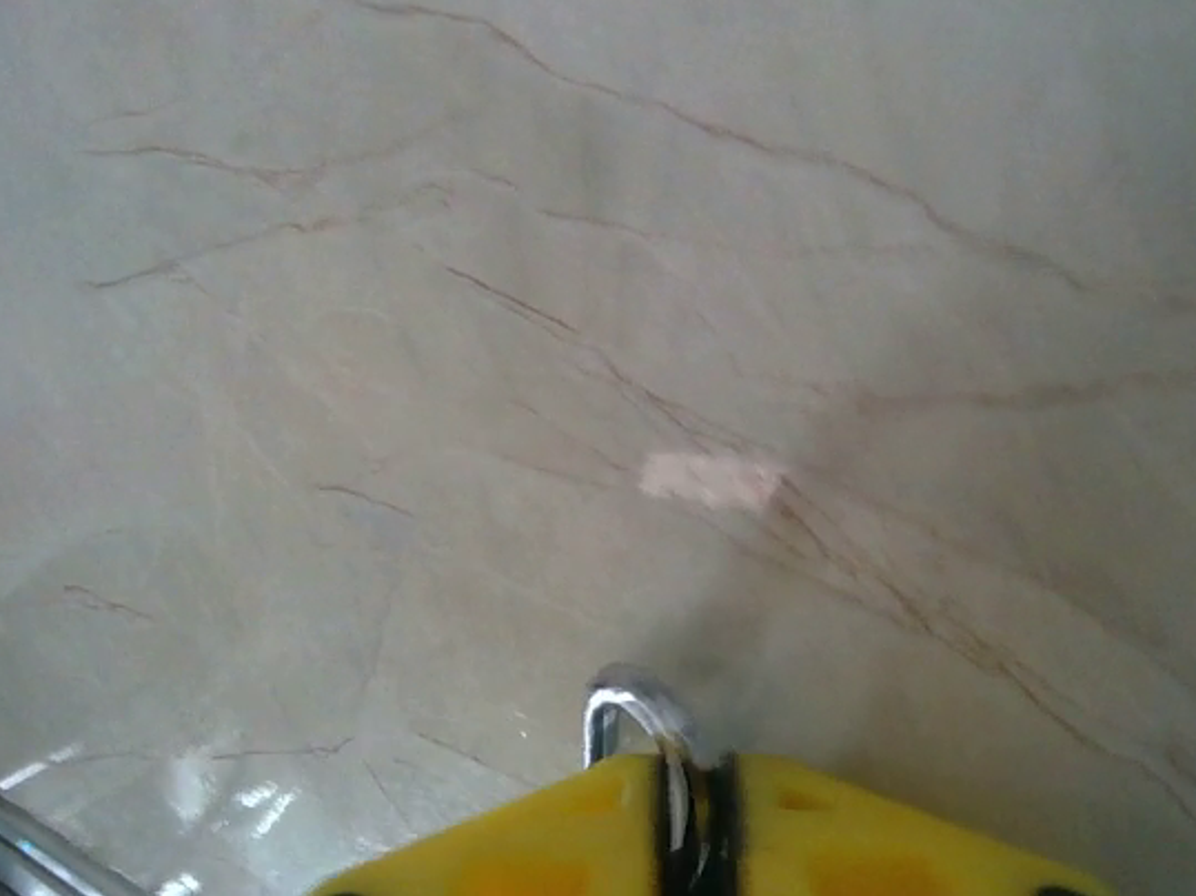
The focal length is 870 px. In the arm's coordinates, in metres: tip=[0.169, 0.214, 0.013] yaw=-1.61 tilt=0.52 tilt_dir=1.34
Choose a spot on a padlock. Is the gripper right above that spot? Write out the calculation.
Padlock: pixel (622, 697)
Where the gripper would land: (725, 764)
Error right in the image: about -0.011 m
Error up in the image: about 0.007 m
Image right, in the arm's axes = (cos(yaw), sin(yaw)) = (cos(-1.61), sin(-1.61)) = (-0.039, -0.999)
Image up, in the arm's axes = (-sin(yaw), cos(yaw)) = (0.999, -0.039)
Move = error right * image right + error up * image up = -0.011 * (-0.039, -0.999) + 0.007 * (0.999, -0.039) = (0.007, 0.011) m
Goal = tip + move = (0.169, 0.214) + (0.007, 0.011) = (0.176, 0.225) m
Length of the move = sqrt(0.007^2 + 0.011^2) = 0.013 m
Lined up (within 0.02 m)? 0.013 < 0.02, so yes
